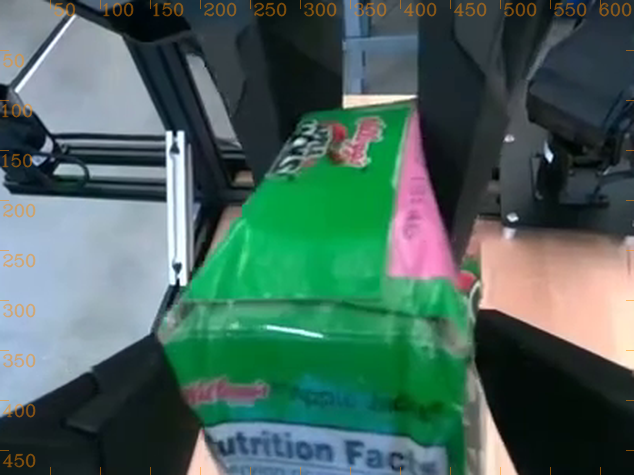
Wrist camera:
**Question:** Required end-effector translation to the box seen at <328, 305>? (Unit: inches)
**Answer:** 0.3 inches to the left, then 1.1 inches up, then 1.6 inches back.

